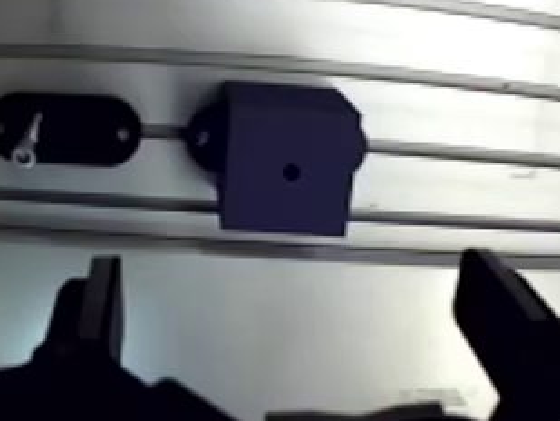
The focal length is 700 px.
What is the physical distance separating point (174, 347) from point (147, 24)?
0.23 metres

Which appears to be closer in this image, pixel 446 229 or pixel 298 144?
pixel 298 144

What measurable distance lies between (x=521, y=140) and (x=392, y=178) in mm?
100

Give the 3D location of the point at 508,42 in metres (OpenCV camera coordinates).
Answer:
(0.160, -0.113, 0.452)

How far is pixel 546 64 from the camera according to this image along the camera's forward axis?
46.0cm

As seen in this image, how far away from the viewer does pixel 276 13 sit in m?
0.43

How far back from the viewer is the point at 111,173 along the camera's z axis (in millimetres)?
455

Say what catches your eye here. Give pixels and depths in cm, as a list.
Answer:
- slotted aluminium table (528,78): 46.2 cm
- black oval holder (71,129): 42.6 cm
- dark block (285,160): 39.1 cm

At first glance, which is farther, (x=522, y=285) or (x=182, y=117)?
(x=182, y=117)

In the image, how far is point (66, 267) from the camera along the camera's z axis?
463mm

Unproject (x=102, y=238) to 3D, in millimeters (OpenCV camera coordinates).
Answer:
(-121, 19, 464)

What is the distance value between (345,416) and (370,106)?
242 millimetres

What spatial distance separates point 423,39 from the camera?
1.460ft

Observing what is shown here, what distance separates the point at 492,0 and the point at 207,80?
200mm

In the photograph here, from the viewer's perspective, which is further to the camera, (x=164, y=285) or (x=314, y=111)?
(x=164, y=285)

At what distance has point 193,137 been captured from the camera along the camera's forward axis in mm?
443

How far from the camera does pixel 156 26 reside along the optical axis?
42.3cm

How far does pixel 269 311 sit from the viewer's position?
49.5cm
